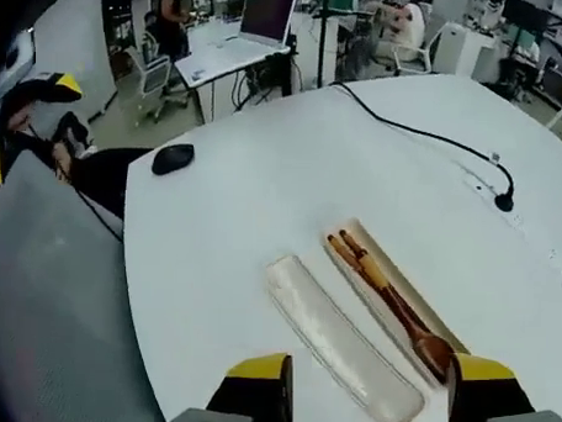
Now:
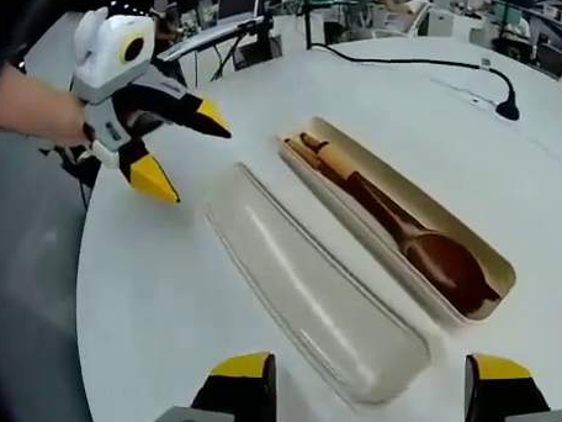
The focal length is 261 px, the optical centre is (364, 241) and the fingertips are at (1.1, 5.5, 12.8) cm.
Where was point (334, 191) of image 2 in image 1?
[367, 292]
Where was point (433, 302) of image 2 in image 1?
[429, 379]
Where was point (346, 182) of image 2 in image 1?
[381, 291]
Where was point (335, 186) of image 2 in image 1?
[370, 289]
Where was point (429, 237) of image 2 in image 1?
[431, 339]
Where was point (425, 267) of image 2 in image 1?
[427, 359]
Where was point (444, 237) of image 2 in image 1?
[440, 339]
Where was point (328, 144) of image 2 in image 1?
[366, 254]
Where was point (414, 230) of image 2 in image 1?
[423, 332]
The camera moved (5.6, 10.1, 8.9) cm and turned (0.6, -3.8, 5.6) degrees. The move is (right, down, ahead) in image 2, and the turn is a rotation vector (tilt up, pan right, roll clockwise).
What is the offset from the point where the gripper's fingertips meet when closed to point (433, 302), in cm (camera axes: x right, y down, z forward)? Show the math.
In image 1: (429, 379)
Lens distortion: too large to triangulate
Depth by eye ≈ 13.9 cm
Right of the camera ≈ 3.8 cm
Down from the camera ≈ 3.4 cm
Offset = (right, down, depth) - fingertips = (3.8, 3.4, 13.9) - (1.1, 5.5, 12.8) = (2.7, -2.1, 1.1) cm
Between the fingers? no
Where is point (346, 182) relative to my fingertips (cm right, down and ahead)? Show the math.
In image 1: (381, 291)
Lens distortion: small
With the camera's turn undone = (381, 291) rotated by (-0.6, 3.8, -5.6) degrees = (404, 291)
Shift in y = 291 - 182 = 109 px
Pixels from centre = 291 - 241 = 50 px
Depth = (focal length * move down - pixels from centre * move ahead) / shift = (261 * 10.1 - 50 * 8.9) / 109 = (2636.1 - 445) / 109 = 2191.1 / 109 = 20.1 cm
Right of the camera = (x - centre x) * depth / focal length = (346 - 364) * 20.1 / 261 = -1.4 cm
Down from the camera = (y - centre y) * depth / focal length = (182 - 241) * 20.1 / 261 = -4.5 cm
Offset = (right, down, depth) - fingertips = (-1.4, -4.5, 20.1) - (1.1, 5.5, 12.8) = (-2.5, -10.0, 7.3) cm
Between the fingers? no
